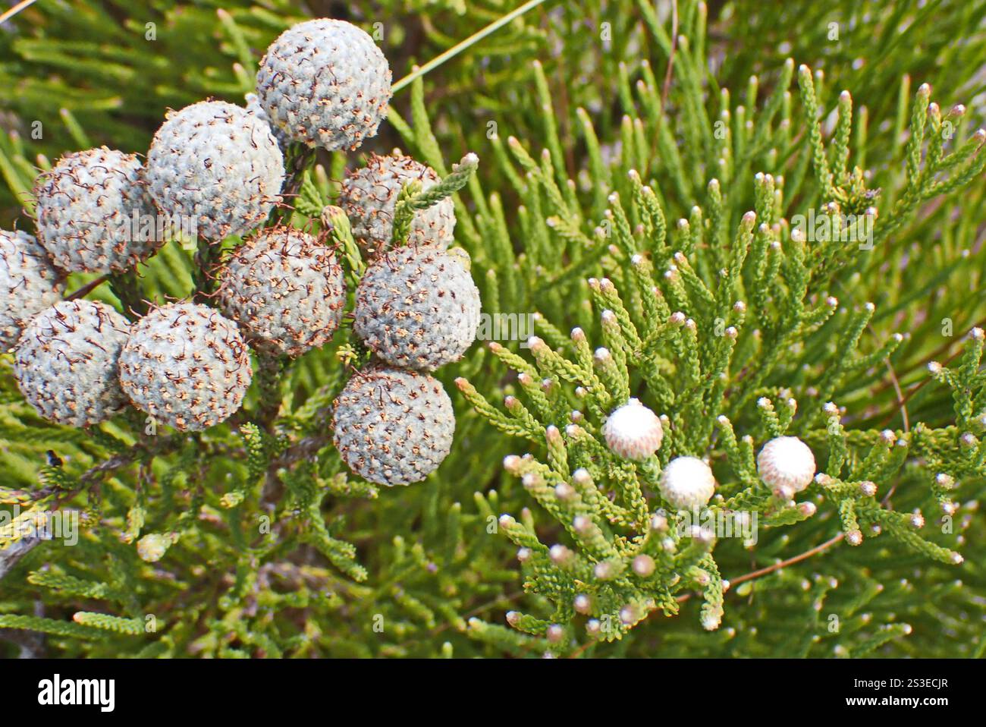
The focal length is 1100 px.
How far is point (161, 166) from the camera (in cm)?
12.7
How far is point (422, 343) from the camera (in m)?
0.13
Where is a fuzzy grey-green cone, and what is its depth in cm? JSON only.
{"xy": [215, 168], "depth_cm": 12.6}
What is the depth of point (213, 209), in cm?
12.8
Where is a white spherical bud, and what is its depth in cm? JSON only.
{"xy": [786, 464], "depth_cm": 13.1}
